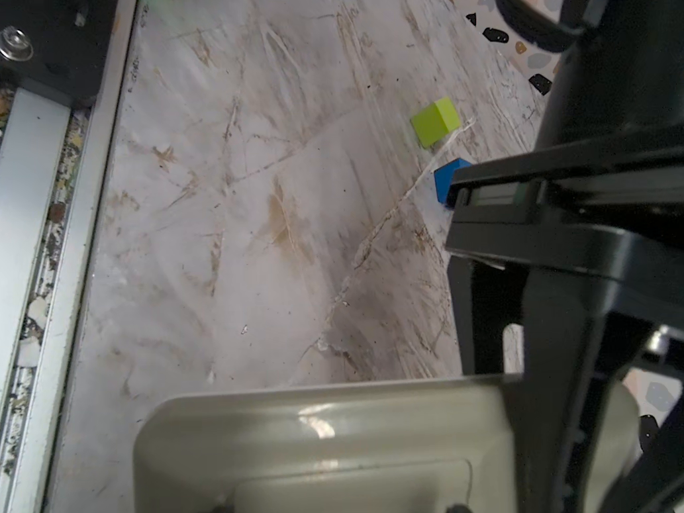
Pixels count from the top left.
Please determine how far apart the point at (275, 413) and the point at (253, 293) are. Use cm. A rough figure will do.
16 cm.
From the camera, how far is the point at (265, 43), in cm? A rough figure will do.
32 cm.
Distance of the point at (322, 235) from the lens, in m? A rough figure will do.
0.31 m.
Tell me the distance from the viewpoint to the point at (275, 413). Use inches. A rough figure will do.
4 in.
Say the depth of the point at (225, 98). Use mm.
285 mm.
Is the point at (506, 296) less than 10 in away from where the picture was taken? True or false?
True.
